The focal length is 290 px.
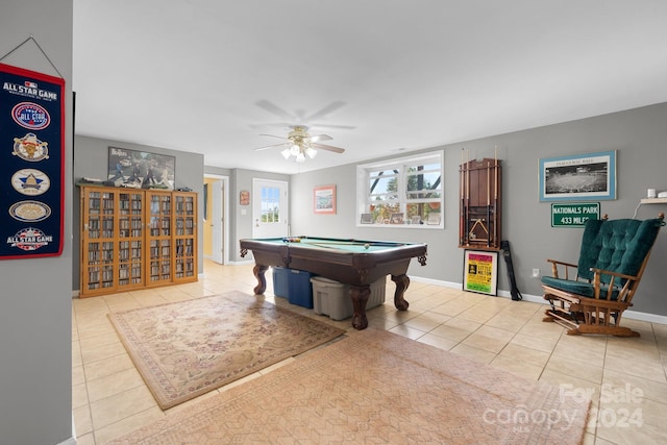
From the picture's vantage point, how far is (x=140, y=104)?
3287 mm

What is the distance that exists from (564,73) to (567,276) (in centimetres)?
252

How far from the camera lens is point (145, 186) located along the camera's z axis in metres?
5.05

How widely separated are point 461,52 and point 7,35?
2.72 m

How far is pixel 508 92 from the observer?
2973mm

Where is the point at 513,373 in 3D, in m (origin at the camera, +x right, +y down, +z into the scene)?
(1.40, 1.17, 2.22)

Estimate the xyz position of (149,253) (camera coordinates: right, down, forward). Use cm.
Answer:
(-312, 53, 484)

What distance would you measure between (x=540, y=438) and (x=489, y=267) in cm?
325

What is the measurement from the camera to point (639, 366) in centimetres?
234

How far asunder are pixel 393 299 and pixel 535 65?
3171 millimetres

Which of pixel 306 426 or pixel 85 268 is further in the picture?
pixel 85 268

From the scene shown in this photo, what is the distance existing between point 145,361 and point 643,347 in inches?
176

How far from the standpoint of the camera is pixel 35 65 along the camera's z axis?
1.35 m

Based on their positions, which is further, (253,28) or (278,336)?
(278,336)

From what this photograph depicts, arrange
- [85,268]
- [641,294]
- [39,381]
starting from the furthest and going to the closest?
[85,268] → [641,294] → [39,381]

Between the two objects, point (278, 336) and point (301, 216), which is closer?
point (278, 336)

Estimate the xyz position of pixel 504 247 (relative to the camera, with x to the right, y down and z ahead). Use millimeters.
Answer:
(2588, 378, 4312)

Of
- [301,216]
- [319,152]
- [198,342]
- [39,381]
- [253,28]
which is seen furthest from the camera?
[301,216]

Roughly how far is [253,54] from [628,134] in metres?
4.35

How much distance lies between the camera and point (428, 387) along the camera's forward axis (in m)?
2.03

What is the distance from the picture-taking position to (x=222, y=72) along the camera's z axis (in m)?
2.57

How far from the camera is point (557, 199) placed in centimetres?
393

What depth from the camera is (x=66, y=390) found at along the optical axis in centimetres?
144
